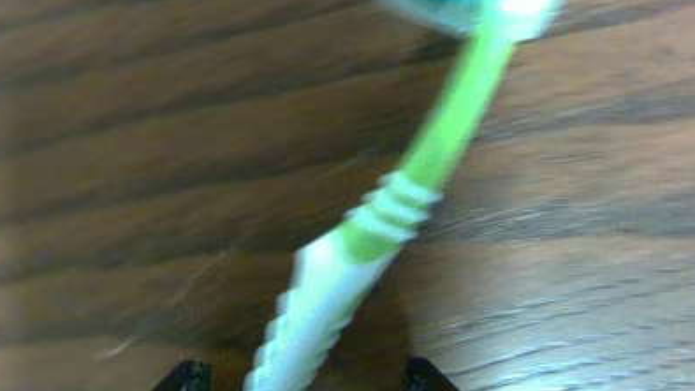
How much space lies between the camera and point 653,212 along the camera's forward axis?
0.098 metres

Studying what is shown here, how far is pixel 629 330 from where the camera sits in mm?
100

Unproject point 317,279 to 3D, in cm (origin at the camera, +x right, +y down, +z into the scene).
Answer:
(-0.5, 1.4, 9.4)

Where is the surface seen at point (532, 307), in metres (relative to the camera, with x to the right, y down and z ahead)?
(0.030, 0.019, 0.099)

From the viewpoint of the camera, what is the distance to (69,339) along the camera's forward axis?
9.9cm

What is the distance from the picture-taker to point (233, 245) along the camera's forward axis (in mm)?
97

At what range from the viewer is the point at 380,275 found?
0.098m

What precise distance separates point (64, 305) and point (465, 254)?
7.1 cm

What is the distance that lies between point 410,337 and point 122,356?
51mm

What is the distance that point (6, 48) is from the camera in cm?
9.4

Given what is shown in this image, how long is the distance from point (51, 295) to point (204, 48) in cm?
5.2

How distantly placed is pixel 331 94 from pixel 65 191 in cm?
5.0

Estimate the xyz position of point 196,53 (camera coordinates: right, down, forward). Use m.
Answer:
(-0.026, -0.024, 0.094)

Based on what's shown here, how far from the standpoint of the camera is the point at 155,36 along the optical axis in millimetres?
94

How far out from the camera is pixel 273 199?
97mm

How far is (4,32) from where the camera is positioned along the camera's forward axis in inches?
3.68

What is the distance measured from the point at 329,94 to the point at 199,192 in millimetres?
28

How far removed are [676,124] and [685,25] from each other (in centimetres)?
1.6
